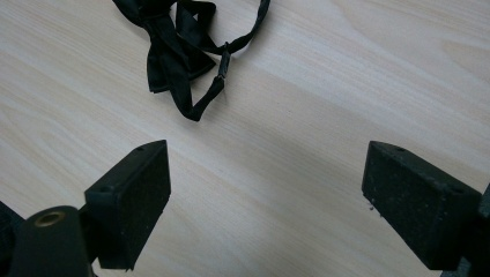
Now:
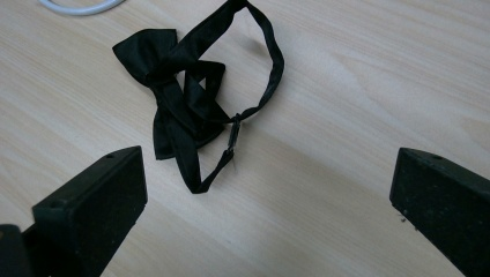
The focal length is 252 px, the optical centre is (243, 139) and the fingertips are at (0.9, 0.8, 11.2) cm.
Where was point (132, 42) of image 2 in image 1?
out of view
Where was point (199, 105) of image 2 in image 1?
[190, 34]
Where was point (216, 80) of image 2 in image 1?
[208, 17]
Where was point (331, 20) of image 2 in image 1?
out of view
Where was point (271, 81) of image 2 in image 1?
[259, 10]
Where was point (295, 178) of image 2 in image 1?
[283, 106]
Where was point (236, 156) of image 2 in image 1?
[226, 88]
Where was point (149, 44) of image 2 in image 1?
out of view
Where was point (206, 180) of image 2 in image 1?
[197, 104]
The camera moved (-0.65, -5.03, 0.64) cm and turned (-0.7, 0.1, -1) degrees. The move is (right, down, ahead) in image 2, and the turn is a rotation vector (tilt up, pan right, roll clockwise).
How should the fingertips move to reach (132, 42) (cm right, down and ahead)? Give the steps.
In image 1: out of view, so can't triangulate
Depth ≈ 18.1 cm
Right of the camera ≈ -8.1 cm
Down from the camera ≈ -7.1 cm
From the fingertips = (right, down, depth) − fingertips = (-8.1, -7.1, 18.1) − (0.9, 0.8, 11.2) = (-9.0, -7.9, 6.9) cm
Would closing now pinch that exact spot? no
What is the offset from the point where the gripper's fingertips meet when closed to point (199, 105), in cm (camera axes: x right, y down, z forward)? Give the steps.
In image 1: (190, 34)
Lens distortion: small
Without the rotation = (190, 34) rotated by (0.7, -0.1, 1) degrees = (191, 29)
Parallax in y = 29 − 105 = -76 px
Pixels from centre = 29 − 139 = -110 px
Depth = (focal length × move down − pixels from centre × move ahead) / parallax = (252 × (-5.03) − (-110) × 0.64) / (-76) = (-1267.56 − (-70.4)) / (-76) = -1197.16 / (-76) = 15.8 cm
Right of the camera = (x − centre x) × depth / focal length = (199 − 243) × 15.8 / 252 = -2.8 cm
Down from the camera = (y − centre y) × depth / focal length = (105 − 139) × 15.8 / 252 = -2.1 cm
From the fingertips = (right, down, depth) − fingertips = (-2.8, -2.1, 15.8) − (0.9, 0.8, 11.2) = (-3.7, -2.9, 4.6) cm
Would closing now pinch that exact spot? no
